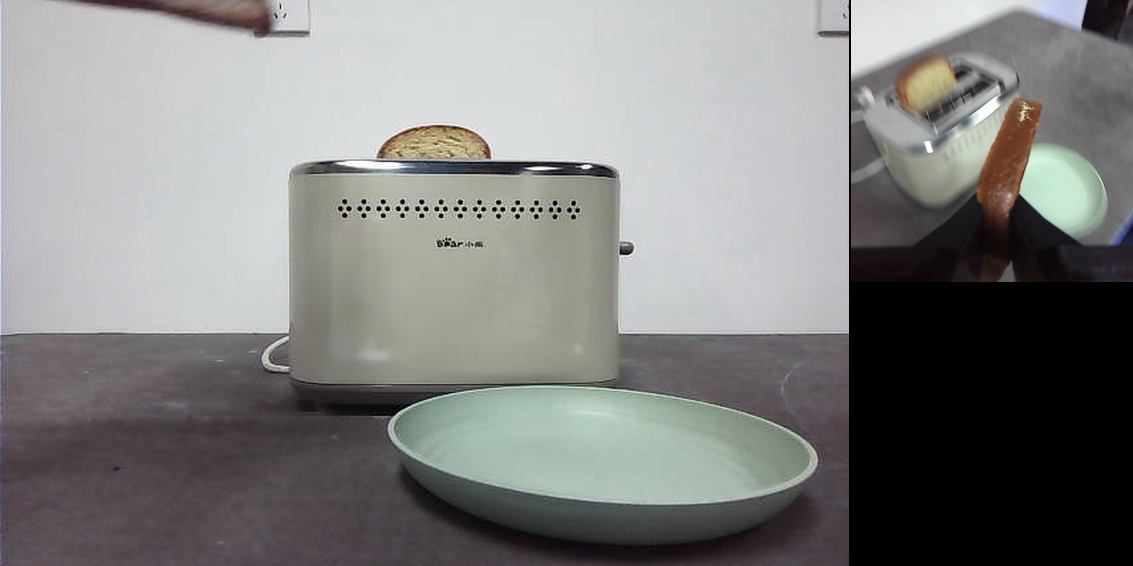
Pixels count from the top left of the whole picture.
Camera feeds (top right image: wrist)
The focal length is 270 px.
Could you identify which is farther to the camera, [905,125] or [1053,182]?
[1053,182]

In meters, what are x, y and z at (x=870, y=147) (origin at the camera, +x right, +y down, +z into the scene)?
(-0.266, 0.015, 0.593)

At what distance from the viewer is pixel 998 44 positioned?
903 millimetres

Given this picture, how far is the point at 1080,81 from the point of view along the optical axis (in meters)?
0.755

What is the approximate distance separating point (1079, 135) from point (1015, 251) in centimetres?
55.2

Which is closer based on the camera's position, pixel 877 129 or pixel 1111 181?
pixel 877 129

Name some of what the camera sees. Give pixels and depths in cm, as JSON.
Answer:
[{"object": "bread", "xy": [1007, 165], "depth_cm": 10.6}, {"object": "toaster", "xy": [939, 147], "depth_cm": 36.5}]

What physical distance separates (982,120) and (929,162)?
0.102m

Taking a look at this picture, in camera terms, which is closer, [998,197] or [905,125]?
[998,197]

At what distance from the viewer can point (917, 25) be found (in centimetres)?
85.7

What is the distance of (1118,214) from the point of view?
48.6 cm

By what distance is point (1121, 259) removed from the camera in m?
0.054

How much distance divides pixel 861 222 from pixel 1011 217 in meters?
0.457

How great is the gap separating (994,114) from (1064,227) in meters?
0.225

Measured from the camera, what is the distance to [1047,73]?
78.3 cm

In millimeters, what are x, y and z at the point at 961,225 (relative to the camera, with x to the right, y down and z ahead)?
(-10, 29, 91)

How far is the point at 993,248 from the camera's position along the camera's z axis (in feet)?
0.351

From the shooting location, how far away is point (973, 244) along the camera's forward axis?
93 millimetres
